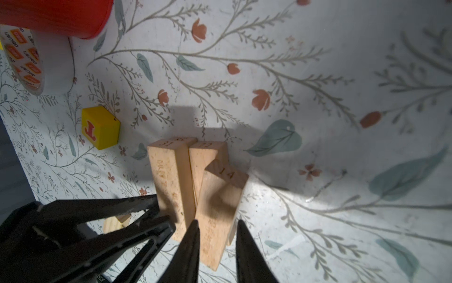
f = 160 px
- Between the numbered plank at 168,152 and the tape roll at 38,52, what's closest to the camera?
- It looks like the numbered plank is nearer.
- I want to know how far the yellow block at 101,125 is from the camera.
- It's about 15 cm away.
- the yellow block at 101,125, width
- Around 3 cm, I'd say.
